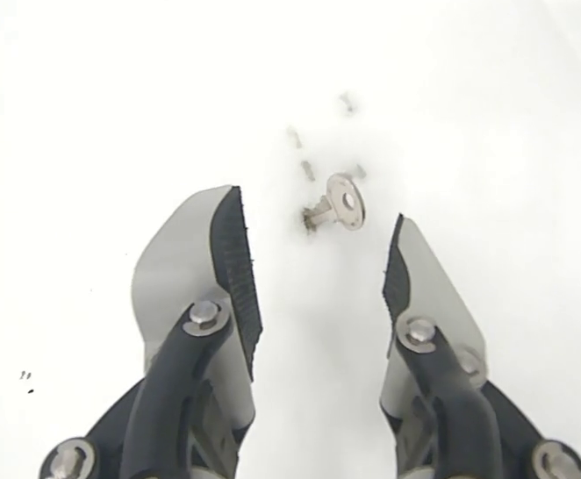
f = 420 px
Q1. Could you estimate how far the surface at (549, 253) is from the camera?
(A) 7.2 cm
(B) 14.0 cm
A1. (B) 14.0 cm

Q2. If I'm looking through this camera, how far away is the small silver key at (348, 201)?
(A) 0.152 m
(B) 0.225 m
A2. (A) 0.152 m

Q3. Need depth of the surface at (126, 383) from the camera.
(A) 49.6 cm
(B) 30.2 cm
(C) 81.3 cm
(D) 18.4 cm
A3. (D) 18.4 cm

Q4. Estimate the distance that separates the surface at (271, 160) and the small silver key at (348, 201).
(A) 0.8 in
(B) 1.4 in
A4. (B) 1.4 in

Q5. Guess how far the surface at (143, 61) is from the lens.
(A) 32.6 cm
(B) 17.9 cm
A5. (B) 17.9 cm

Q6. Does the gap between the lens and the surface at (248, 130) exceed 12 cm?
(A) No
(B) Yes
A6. (B) Yes

